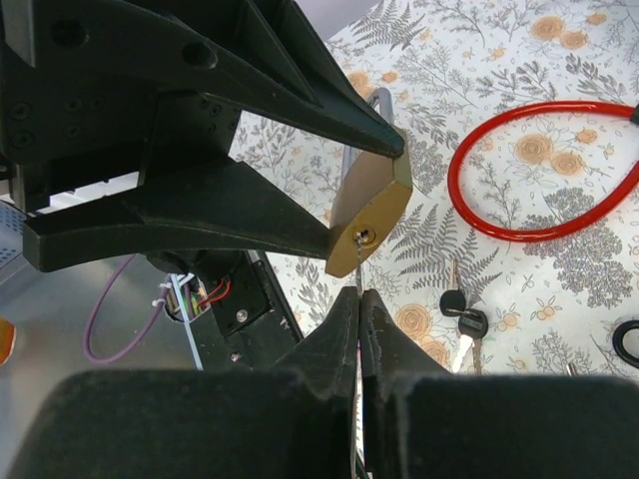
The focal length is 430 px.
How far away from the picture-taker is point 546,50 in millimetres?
508

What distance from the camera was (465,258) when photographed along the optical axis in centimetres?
44.8

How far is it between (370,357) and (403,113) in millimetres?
524

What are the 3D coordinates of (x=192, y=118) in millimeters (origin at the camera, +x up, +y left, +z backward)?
(51, 53, -189)

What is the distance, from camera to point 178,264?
48.8 centimetres

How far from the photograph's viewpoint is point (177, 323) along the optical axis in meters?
0.583

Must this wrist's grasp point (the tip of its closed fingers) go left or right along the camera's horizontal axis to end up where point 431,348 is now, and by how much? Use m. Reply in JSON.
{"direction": "right", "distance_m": 0.099}

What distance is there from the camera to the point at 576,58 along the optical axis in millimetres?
485

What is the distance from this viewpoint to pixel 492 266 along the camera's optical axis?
432mm

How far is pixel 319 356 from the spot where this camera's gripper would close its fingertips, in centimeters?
6.3

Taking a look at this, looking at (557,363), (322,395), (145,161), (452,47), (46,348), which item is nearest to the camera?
(322,395)

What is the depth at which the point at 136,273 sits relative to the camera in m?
0.656

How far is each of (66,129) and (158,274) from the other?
0.513 meters

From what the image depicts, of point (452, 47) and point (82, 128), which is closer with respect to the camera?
point (82, 128)

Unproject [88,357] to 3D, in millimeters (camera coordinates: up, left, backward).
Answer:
(-164, 318, -628)

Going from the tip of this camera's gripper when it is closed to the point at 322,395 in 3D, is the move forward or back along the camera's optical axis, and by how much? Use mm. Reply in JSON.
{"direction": "back", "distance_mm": 106}

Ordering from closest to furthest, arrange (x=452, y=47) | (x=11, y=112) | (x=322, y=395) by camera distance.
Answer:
(x=322, y=395) < (x=11, y=112) < (x=452, y=47)

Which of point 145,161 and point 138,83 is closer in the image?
point 138,83

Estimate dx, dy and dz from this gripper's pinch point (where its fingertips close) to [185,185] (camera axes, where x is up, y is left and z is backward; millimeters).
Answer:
(44, 74, -50)

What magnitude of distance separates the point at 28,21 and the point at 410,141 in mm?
475

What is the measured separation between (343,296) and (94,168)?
115 mm

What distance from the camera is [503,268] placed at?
1.397 feet

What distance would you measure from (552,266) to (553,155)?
131 millimetres

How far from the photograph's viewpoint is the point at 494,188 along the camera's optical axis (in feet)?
1.526

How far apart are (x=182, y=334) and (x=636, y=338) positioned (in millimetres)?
506

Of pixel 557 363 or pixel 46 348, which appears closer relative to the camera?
pixel 557 363

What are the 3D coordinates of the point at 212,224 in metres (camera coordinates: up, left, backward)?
(0.006, 0.044, -0.186)
